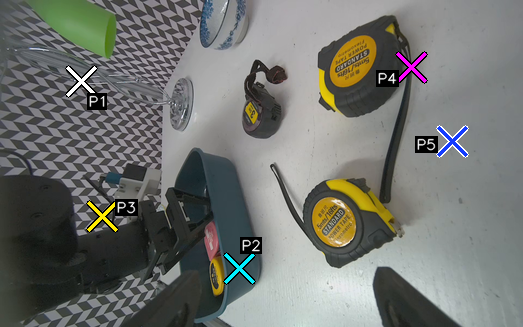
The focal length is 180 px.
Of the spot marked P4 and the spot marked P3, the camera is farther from the spot marked P3.
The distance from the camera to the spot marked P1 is 599 mm.
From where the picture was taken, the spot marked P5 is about 130 mm away.
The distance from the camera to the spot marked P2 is 224 mm.
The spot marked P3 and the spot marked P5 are 851 mm apart.
